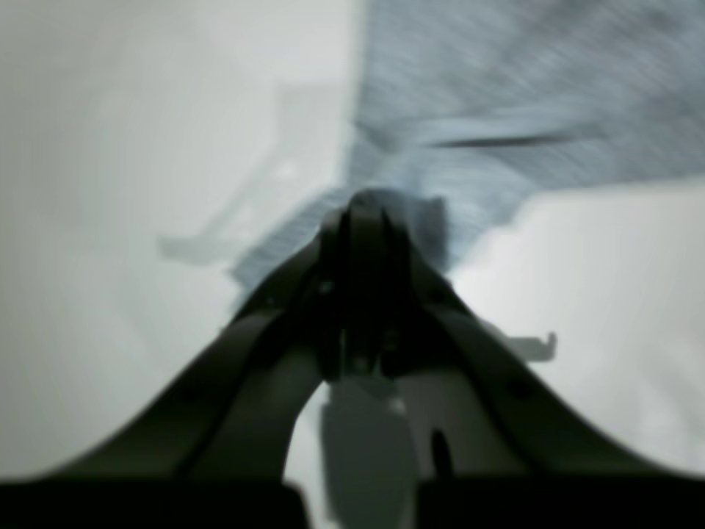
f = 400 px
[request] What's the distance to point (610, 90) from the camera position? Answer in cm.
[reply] Approximately 18.7 cm.
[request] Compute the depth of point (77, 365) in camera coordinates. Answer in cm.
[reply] Approximately 22.6 cm.
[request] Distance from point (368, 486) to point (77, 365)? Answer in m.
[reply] Approximately 0.179 m.
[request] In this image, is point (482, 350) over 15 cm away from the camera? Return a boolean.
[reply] False
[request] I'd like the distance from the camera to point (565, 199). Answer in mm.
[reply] Approximately 196 mm.
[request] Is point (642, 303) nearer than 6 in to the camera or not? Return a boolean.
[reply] False
